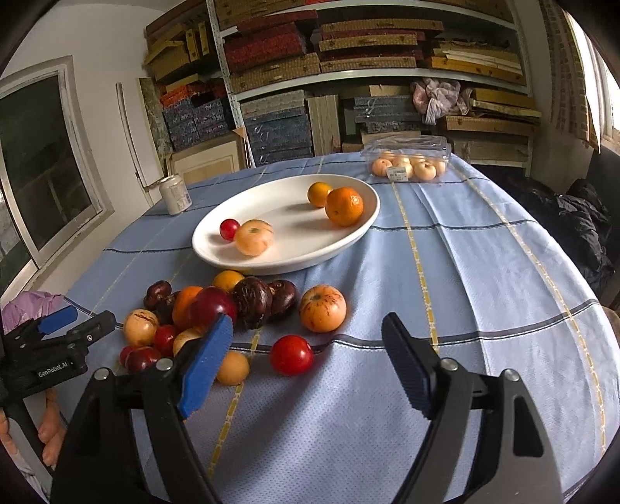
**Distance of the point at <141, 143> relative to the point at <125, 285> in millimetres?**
1476 mm

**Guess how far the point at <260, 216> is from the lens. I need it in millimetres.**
380 mm

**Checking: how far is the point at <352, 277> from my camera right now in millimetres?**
234 mm

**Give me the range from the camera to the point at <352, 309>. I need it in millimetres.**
197 mm

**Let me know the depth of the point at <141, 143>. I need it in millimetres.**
1206 mm

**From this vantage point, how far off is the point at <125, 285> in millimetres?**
307 mm

